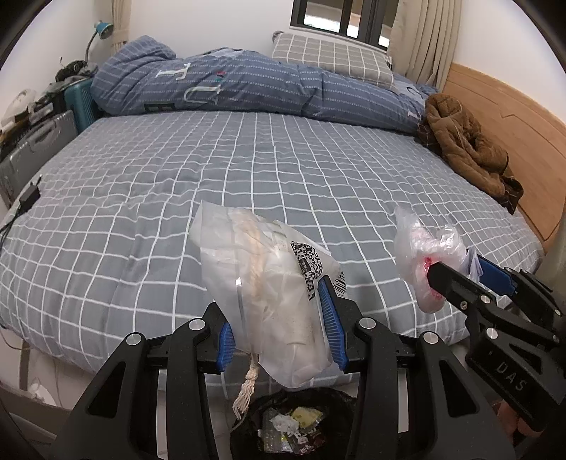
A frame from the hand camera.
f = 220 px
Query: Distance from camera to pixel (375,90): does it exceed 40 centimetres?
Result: Yes.
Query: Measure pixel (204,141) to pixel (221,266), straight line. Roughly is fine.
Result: About 53 centimetres.
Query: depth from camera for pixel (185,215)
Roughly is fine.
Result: About 30 centimetres.
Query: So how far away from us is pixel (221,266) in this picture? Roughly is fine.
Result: About 8 centimetres.
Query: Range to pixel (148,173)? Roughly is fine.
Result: About 37 centimetres.
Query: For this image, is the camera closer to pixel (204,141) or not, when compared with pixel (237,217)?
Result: No.
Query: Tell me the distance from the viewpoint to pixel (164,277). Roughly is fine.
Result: About 22 centimetres.
